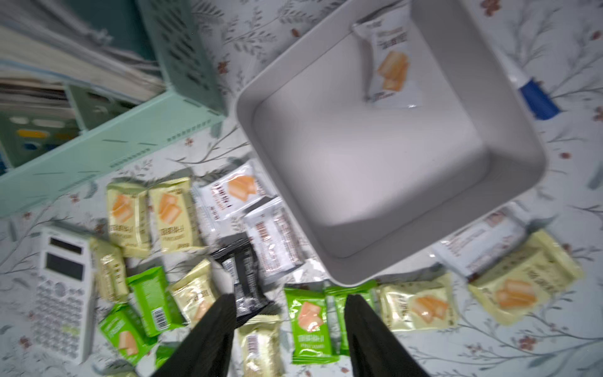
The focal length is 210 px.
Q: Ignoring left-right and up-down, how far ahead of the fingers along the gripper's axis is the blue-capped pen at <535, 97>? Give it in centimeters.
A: 13.6 cm.
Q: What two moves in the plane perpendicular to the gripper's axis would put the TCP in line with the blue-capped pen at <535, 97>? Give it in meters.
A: Right: 0.212 m / up: 0.069 m.
